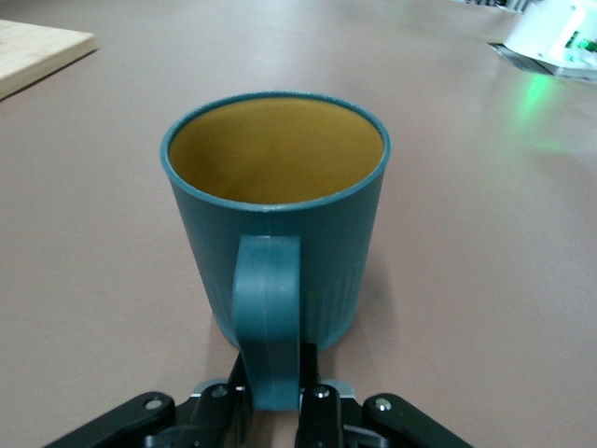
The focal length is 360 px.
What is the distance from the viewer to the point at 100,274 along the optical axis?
0.634 feet

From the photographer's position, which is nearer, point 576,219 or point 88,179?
point 88,179

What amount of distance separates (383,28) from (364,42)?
0.161 metres

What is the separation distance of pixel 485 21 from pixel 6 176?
117.0cm

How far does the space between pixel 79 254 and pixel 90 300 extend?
0.117 ft

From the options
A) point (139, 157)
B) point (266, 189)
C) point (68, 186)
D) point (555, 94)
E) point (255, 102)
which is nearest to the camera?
point (255, 102)

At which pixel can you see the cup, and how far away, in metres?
(280, 205), 0.097 metres

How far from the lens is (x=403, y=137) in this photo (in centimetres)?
36.7

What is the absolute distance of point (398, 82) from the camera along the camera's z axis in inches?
19.79

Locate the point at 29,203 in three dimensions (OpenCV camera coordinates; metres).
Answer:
(-0.175, -0.016, 0.230)

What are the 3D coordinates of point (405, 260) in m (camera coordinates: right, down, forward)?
(0.066, 0.021, 0.229)

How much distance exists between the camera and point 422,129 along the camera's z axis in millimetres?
389

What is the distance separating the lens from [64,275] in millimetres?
190

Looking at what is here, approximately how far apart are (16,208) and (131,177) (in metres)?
0.071

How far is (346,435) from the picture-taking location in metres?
0.105

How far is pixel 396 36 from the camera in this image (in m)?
0.729

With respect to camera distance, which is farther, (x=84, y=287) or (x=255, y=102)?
(x=84, y=287)

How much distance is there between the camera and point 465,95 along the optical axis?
49.3cm
